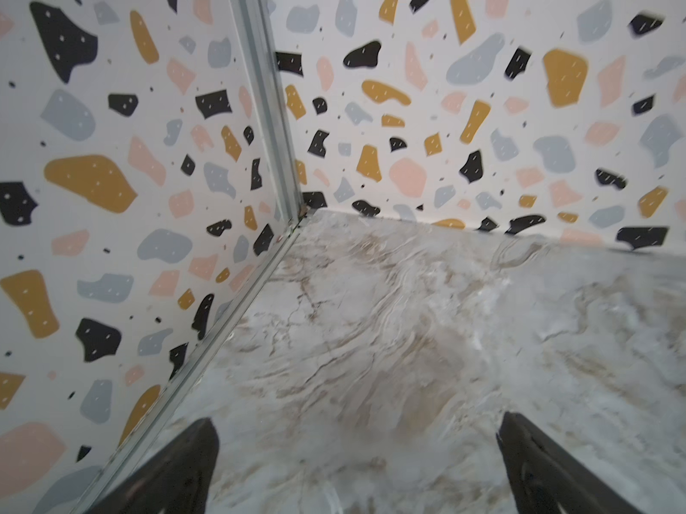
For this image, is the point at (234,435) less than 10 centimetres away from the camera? No
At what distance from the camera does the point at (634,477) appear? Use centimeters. I'd estimate 19.4 centimetres.
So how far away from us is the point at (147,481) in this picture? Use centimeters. It's roughly 6.9 centimetres from the lens.
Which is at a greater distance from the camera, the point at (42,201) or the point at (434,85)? That would be the point at (434,85).
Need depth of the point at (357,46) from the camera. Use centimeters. 36.6 centimetres from the camera.
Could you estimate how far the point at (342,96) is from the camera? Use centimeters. I'd say 40.7 centimetres.
